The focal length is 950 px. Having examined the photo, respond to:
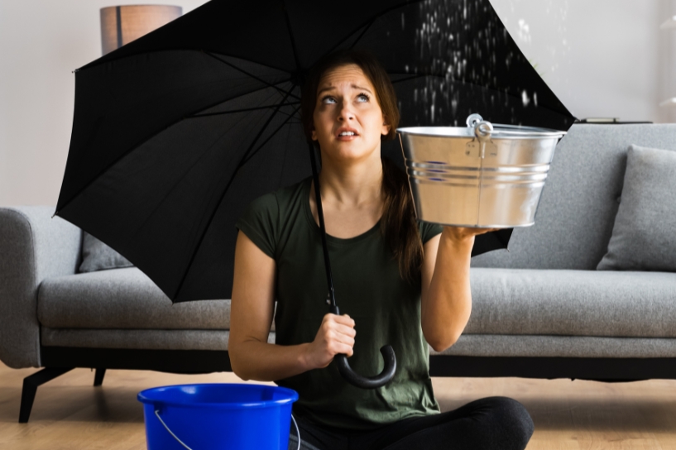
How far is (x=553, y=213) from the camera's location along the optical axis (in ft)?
9.93

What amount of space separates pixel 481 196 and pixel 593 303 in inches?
52.3

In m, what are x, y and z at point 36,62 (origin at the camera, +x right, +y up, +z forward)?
(-1.53, 0.83, 4.90)

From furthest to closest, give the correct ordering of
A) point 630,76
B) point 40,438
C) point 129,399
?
point 630,76
point 129,399
point 40,438

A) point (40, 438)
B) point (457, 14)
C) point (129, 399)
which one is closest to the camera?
point (457, 14)

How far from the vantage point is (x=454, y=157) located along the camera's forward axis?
3.98 feet

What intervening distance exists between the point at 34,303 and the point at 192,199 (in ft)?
3.27

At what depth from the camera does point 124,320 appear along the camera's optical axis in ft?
8.36

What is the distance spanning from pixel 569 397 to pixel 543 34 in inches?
86.1

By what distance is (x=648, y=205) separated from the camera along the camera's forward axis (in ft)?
9.34

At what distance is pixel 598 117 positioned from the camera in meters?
4.46

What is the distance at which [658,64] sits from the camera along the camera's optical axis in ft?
15.1

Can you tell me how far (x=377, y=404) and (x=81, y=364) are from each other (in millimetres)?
1147

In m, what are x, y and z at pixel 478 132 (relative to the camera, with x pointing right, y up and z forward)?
(0.18, 0.12, 1.20)

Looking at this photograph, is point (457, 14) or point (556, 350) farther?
point (556, 350)

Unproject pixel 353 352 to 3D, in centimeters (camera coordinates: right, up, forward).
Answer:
(3, -23, 173)

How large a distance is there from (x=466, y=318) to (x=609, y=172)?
1603 millimetres

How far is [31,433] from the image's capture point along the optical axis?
8.08 ft

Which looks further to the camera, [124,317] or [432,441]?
[124,317]

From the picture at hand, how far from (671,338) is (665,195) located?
22.1 inches

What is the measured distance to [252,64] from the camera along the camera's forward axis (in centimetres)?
167

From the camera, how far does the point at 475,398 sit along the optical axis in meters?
3.01
